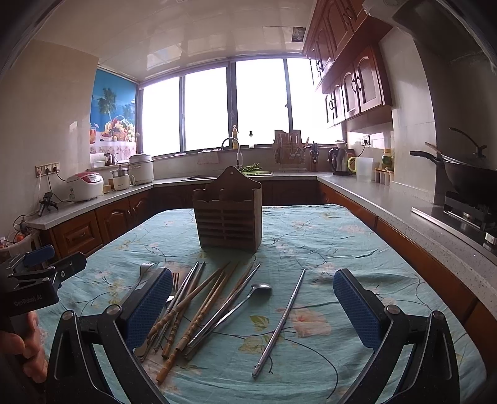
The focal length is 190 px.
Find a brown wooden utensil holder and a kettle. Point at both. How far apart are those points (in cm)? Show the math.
Brown wooden utensil holder: at (228, 212), depth ≈ 38.7 cm
Kettle: at (339, 162), depth ≈ 136.2 cm
Gap in the image plane ≈ 83.2 cm
Depth gap = 136.2 - 38.7 = 97.5 cm
Total distance = √(gap in the image plane² + depth gap²) = √(83.2² + 97.5²) = 128.2 cm
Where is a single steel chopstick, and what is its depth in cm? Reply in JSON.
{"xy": [282, 321], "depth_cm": 20.9}
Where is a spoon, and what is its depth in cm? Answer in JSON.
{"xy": [246, 299], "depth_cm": 25.2}
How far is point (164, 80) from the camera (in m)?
1.95
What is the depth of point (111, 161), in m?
1.49
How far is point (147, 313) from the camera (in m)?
0.07
